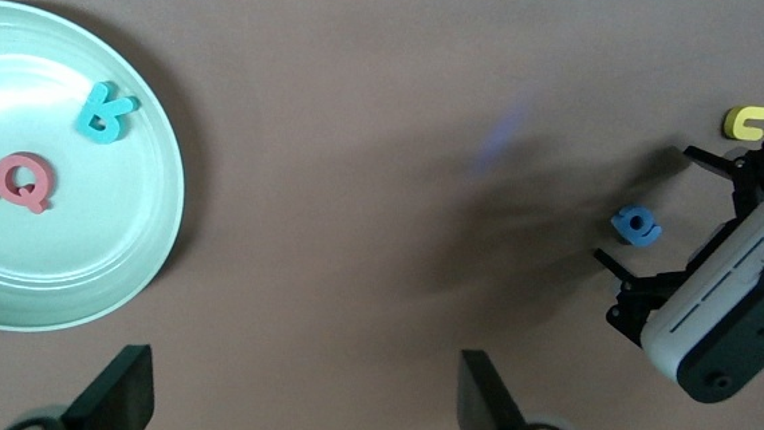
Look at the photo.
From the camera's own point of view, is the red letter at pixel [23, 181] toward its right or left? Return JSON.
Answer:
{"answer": "left"}
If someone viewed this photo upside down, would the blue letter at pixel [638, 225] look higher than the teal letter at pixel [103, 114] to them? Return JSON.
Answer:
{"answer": "yes"}
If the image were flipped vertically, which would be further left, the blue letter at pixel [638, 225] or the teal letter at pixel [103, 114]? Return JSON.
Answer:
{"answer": "the teal letter"}
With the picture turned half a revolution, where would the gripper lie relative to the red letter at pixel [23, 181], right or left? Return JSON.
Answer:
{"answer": "left"}
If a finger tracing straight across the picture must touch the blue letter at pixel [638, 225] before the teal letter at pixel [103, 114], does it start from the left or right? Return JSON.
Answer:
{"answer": "right"}
